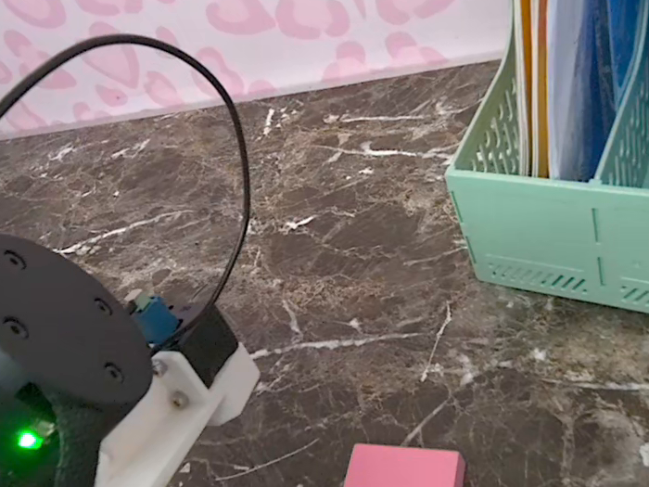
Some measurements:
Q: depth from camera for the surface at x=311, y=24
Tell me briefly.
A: In this image, the depth of the surface at x=311, y=24 is roughly 63.0 cm.
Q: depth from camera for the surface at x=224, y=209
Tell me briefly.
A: In this image, the depth of the surface at x=224, y=209 is roughly 56.0 cm.
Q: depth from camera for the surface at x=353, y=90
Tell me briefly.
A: In this image, the depth of the surface at x=353, y=90 is roughly 60.6 cm.
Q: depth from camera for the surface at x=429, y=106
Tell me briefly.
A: In this image, the depth of the surface at x=429, y=106 is roughly 54.1 cm.
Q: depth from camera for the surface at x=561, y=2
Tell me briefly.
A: In this image, the depth of the surface at x=561, y=2 is roughly 24.3 cm.
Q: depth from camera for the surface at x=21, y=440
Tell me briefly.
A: In this image, the depth of the surface at x=21, y=440 is roughly 15.5 cm.
